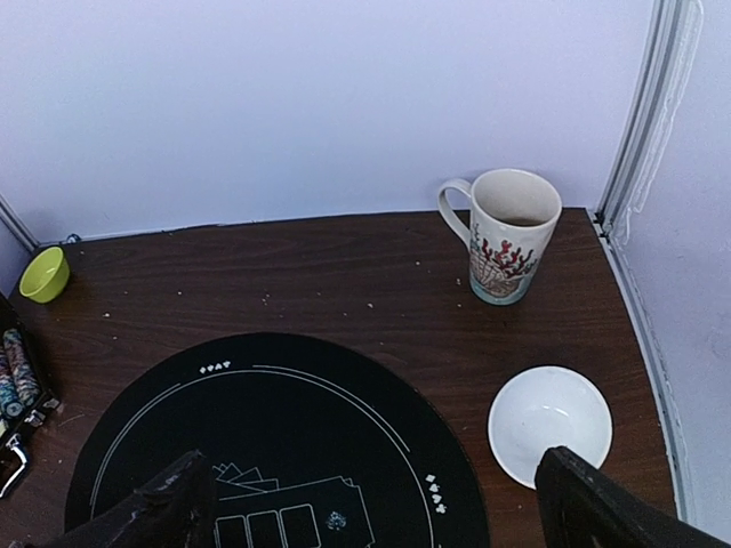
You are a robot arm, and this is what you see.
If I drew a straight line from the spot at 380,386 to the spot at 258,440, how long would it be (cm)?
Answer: 14.3 centimetres.
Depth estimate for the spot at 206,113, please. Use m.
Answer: 0.459 metres.
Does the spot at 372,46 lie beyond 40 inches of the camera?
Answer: No.
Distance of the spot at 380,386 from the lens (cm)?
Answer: 39.8 centimetres.
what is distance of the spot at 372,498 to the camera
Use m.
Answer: 0.323 metres.
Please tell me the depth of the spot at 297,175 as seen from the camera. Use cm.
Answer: 53.5 centimetres.
